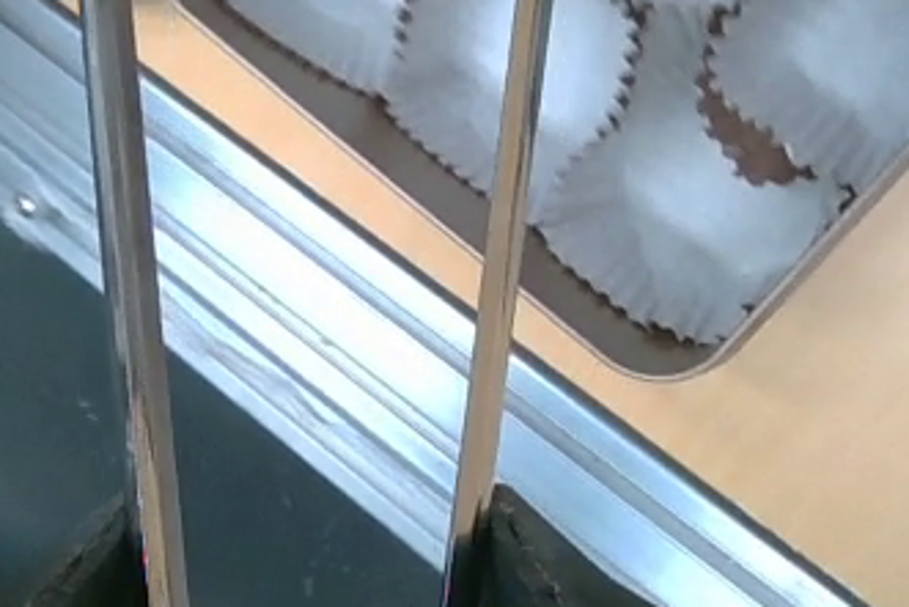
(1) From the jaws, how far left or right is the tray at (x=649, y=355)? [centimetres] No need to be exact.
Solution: Right by 8 centimetres.
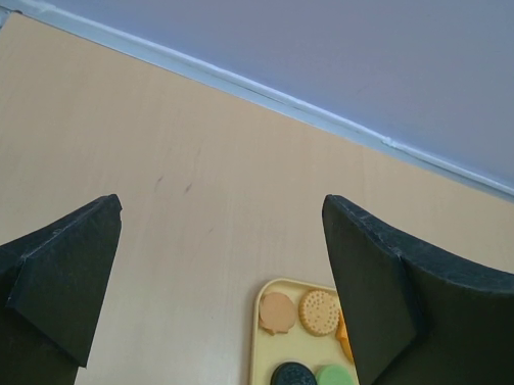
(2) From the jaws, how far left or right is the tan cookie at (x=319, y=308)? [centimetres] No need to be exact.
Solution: Right by 10 centimetres.
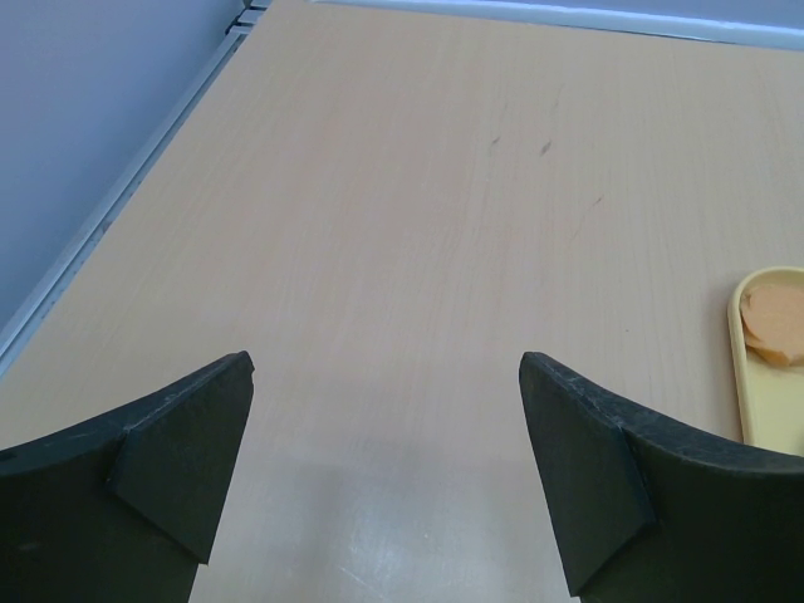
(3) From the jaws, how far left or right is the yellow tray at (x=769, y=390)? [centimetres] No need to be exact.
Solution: Right by 18 centimetres.
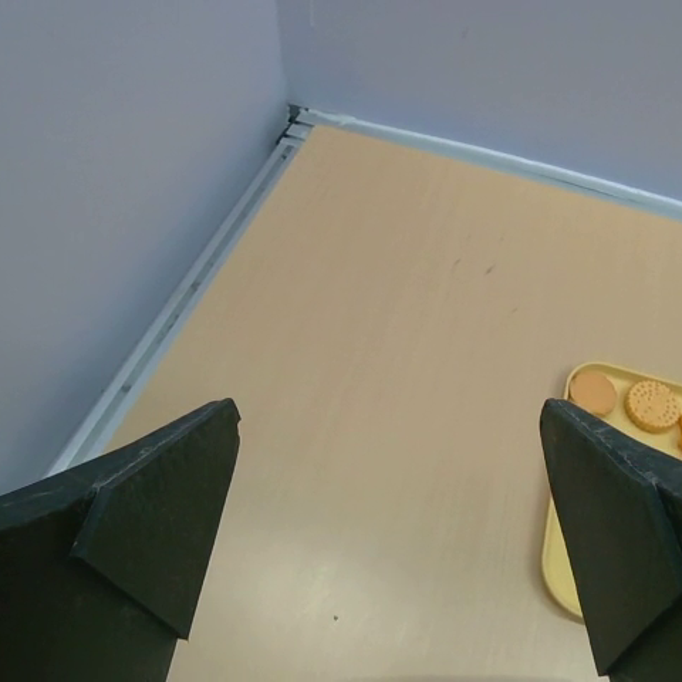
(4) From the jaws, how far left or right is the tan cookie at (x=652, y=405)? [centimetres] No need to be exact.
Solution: Right by 22 centimetres.
